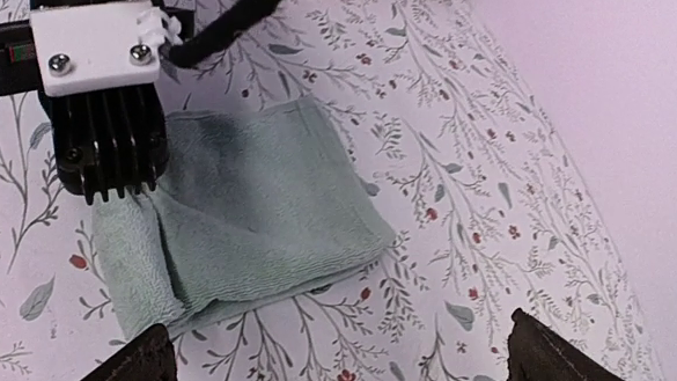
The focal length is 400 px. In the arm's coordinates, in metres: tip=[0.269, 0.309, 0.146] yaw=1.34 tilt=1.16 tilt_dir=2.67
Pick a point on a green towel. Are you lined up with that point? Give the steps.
Green towel: at (259, 217)
Spot straight below the gripper: (229, 375)
Offset right in the image: about 0.008 m
Offset up in the image: about 0.097 m
Image right, in the arm's axes = (cos(yaw), sin(yaw)) = (cos(1.34), sin(1.34)) = (0.229, 0.973)
Image up, in the arm's axes = (-sin(yaw), cos(yaw)) = (-0.973, 0.229)
Move = offset right * image right + offset up * image up = 0.008 * (0.229, 0.973) + 0.097 * (-0.973, 0.229) = (-0.093, 0.030) m
Goal = tip + move = (0.269, 0.309) + (-0.093, 0.030) = (0.176, 0.339) m
Length of the move = sqrt((-0.093)^2 + 0.030^2) = 0.098 m
Lined up (within 0.02 m)? 0.098 >= 0.02, so no
